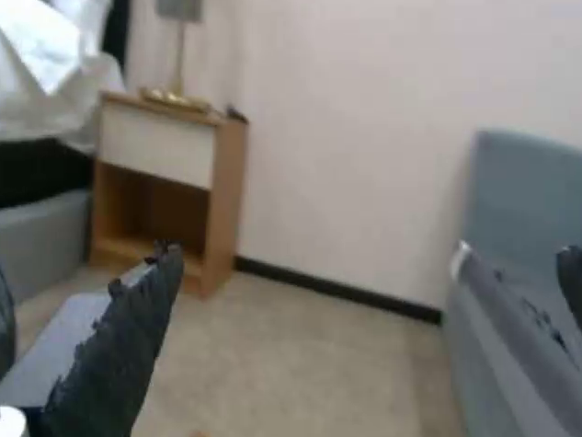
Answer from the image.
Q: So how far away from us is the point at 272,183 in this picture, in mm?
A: Looks like 1756 mm.
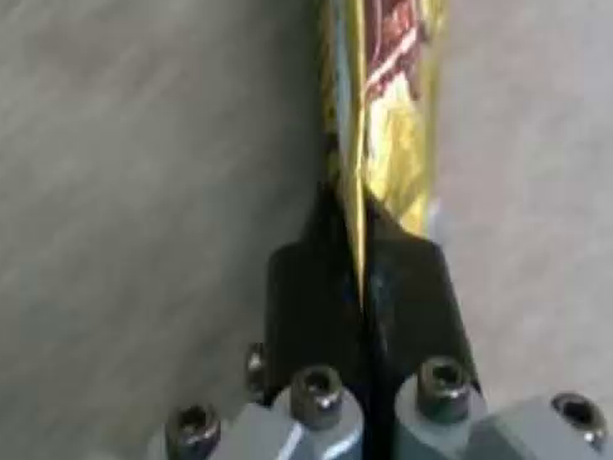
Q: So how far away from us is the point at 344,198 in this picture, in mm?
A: Looks like 128 mm.
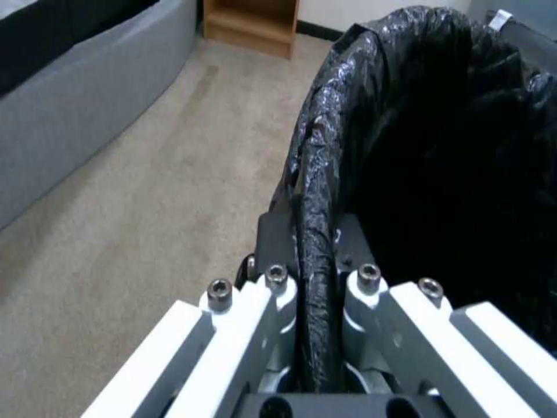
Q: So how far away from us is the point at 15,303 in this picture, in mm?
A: Looks like 470 mm.
